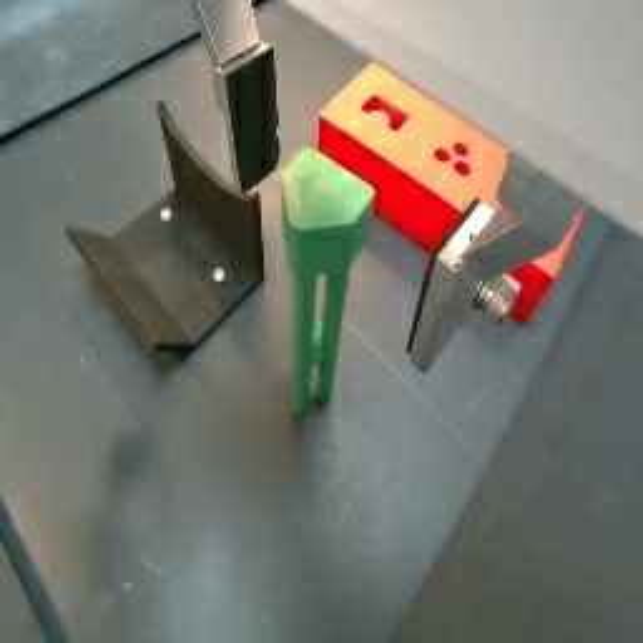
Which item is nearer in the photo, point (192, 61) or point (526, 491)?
point (526, 491)

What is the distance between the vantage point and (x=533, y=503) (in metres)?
0.235

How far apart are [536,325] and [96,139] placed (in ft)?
1.492

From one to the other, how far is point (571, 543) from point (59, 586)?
0.297 metres

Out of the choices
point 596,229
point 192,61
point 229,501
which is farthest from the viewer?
point 192,61

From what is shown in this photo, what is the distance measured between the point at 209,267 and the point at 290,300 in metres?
0.073

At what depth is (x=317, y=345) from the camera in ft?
0.822

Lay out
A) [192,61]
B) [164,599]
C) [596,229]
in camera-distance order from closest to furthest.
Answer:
[164,599], [596,229], [192,61]

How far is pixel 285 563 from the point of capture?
0.817 feet

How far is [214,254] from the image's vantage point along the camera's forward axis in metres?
0.344

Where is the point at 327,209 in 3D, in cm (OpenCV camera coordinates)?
(0.6, -3.7, 17.2)

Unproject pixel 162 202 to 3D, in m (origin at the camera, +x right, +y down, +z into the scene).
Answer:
(-0.143, -0.084, 0.367)

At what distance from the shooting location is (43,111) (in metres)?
0.418

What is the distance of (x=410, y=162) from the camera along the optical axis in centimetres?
34.3

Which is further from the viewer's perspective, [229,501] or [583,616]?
[229,501]

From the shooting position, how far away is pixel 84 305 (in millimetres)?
324

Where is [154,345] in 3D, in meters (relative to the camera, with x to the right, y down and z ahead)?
(-0.111, 0.013, 0.271)

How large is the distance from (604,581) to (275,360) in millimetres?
222

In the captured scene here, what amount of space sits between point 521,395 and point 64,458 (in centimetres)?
34.1

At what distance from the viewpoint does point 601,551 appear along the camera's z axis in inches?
7.75

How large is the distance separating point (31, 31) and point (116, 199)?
183 millimetres

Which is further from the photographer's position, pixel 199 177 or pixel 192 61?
pixel 192 61

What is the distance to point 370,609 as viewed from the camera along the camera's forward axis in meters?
0.240
